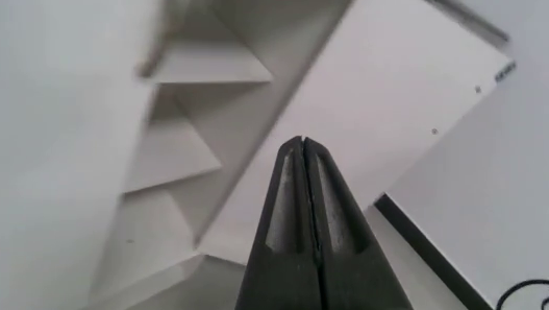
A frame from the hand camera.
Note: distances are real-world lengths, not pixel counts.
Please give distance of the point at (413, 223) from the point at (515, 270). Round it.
0.4m

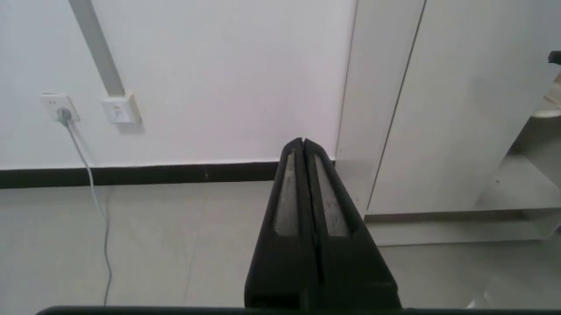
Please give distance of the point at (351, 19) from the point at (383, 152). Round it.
0.3m

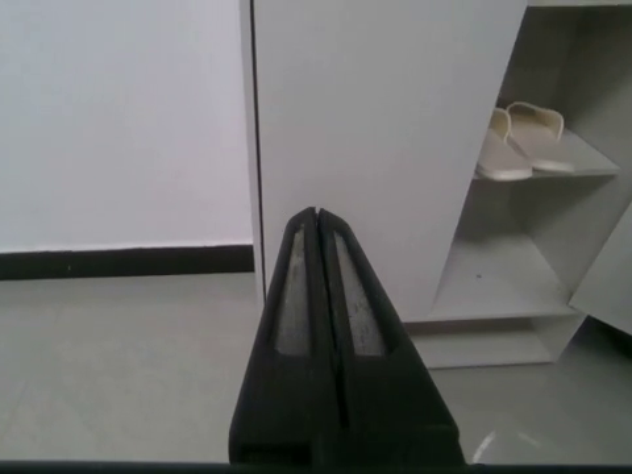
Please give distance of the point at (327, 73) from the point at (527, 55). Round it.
0.5m

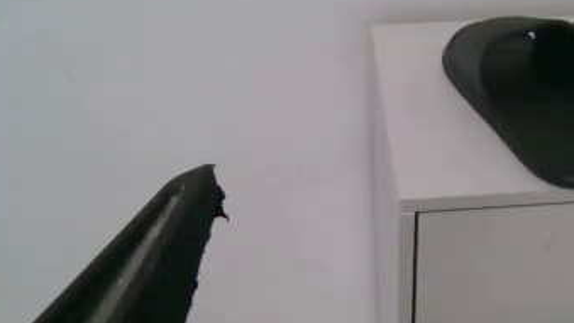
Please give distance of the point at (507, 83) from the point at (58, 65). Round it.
0.5m

